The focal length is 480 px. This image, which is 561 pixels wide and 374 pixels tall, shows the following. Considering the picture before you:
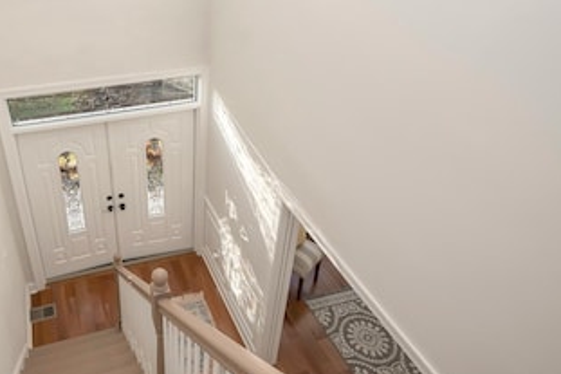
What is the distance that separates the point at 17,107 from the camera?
3.58 meters

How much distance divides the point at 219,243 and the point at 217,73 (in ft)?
5.63

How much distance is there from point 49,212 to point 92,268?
0.89 metres

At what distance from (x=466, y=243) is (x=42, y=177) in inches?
141

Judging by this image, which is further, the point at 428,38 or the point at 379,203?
the point at 379,203

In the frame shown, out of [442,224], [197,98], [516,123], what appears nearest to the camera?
[516,123]

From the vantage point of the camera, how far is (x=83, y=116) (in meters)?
3.90

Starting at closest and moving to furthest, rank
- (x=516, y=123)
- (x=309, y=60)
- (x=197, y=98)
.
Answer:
(x=516, y=123) → (x=309, y=60) → (x=197, y=98)

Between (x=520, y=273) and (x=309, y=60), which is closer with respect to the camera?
(x=520, y=273)

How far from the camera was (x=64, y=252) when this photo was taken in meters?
4.60

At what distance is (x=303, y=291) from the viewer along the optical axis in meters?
4.98

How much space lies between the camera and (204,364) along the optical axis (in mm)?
1494

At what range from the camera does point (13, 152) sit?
371 cm

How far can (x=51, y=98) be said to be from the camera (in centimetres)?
367

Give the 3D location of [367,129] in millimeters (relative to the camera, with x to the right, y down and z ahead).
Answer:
(341, -254, 2162)

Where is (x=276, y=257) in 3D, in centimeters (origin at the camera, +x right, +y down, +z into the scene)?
(-6, 47, 337)

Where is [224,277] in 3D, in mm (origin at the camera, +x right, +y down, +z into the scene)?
(-575, 857, 4657)

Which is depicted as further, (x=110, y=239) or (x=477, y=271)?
(x=110, y=239)

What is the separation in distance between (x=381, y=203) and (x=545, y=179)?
0.73 m

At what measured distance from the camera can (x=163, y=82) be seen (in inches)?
160

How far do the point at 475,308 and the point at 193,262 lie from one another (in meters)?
3.69

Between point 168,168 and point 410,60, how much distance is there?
10.5 feet

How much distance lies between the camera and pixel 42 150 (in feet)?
12.8
